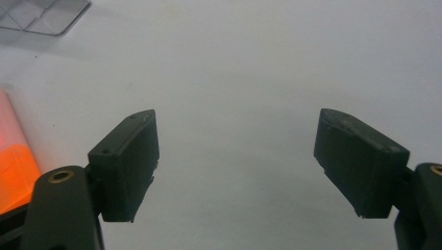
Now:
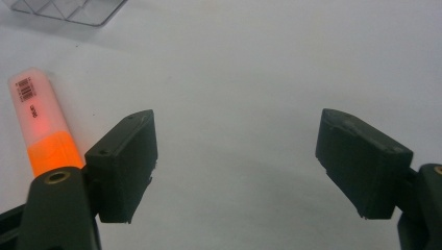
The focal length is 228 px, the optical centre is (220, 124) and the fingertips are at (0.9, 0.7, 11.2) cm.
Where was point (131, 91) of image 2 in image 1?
[94, 99]
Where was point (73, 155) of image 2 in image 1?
[30, 168]
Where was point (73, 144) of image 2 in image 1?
[31, 156]
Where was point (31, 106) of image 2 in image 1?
out of view
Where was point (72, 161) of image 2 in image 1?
[28, 174]
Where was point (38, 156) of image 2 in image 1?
out of view
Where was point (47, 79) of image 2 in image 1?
[4, 92]
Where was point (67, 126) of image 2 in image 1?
[25, 139]
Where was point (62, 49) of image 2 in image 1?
[20, 61]
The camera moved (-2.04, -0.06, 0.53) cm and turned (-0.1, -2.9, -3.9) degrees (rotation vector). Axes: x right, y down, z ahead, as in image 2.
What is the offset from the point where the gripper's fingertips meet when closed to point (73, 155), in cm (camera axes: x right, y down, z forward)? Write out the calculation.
In image 1: (30, 168)
Lens distortion: small
With the camera's turn undone = (30, 168) rotated by (0.1, 2.9, 3.9) degrees = (46, 154)
Parallax in x = 46 - 73 = -27 px
Pixels from centre = 46 - 220 = -174 px
Depth = (focal length · move right - pixels from centre · move ahead) / parallax = (228 · (-2.04) - (-174) · 0.53) / (-27) = (-465.12 - (-92.22)) / (-27) = -372.9 / (-27) = 13.8 cm
Right of the camera = (x - centre x) · depth / focal length = (73 - 220) · 13.8 / 228 = -8.9 cm
Down from the camera = (y - centre y) · depth / focal length = (155 - 124) · 13.8 / 228 = 1.9 cm
From the fingertips = (right, down, depth) - fingertips = (-8.9, 1.9, 13.8) - (0.9, 0.7, 11.2) = (-9.8, 1.2, 2.6) cm
Between the fingers? no
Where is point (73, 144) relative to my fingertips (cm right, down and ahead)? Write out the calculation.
In image 1: (31, 156)
Lens distortion: small
With the camera's turn undone = (31, 156) rotated by (0.1, 2.9, 3.9) degrees = (48, 142)
Parallax in x = 48 - 73 = -25 px
Pixels from centre = 48 - 220 = -172 px
Depth = (focal length · move right - pixels from centre · move ahead) / parallax = (228 · (-2.04) - (-172) · 0.53) / (-25) = (-465.12 - (-91.16)) / (-25) = -373.96 / (-25) = 15.0 cm
Right of the camera = (x - centre x) · depth / focal length = (73 - 220) · 15.0 / 228 = -9.7 cm
Down from the camera = (y - centre y) · depth / focal length = (144 - 124) · 15.0 / 228 = 1.3 cm
From the fingertips = (right, down, depth) - fingertips = (-9.7, 1.3, 15.0) - (0.9, 0.7, 11.2) = (-10.6, 0.6, 3.8) cm
Between the fingers? no
